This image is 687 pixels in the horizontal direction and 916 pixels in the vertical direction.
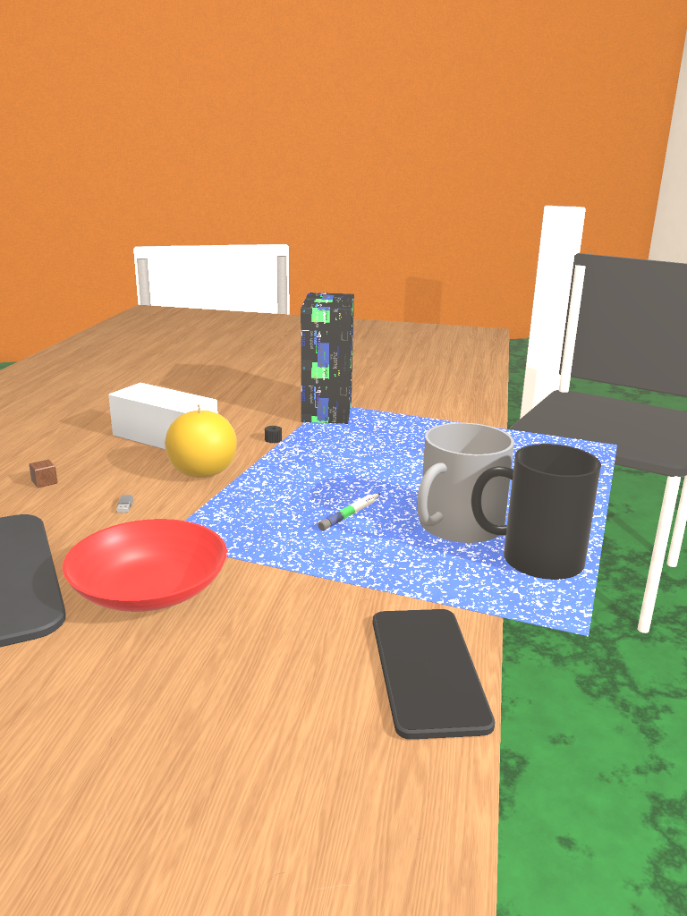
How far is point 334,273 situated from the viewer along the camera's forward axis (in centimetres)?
425.5

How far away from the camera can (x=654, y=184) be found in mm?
4496

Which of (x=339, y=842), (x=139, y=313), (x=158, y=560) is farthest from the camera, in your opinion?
(x=139, y=313)

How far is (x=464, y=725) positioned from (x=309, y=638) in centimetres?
15.6

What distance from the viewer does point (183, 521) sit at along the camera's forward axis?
759 mm

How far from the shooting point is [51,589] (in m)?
0.687

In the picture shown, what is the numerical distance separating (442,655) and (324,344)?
0.550 meters

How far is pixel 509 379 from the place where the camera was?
12.858ft

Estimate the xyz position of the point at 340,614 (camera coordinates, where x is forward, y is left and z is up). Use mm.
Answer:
(678, 3, -135)

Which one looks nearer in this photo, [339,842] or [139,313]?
[339,842]

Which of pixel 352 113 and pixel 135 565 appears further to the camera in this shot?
pixel 352 113

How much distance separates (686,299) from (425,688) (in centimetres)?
177.3

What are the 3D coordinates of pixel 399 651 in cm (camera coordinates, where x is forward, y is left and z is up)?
(62.0, -4.4, -15.3)

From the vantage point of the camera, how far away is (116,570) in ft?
2.390

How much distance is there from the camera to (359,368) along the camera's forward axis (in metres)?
1.357

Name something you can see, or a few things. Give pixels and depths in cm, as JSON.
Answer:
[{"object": "pen", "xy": [347, 512], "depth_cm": 83.7}, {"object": "block", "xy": [151, 411], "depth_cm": 99.5}]

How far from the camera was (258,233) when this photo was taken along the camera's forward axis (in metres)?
4.081

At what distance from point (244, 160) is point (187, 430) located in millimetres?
3382
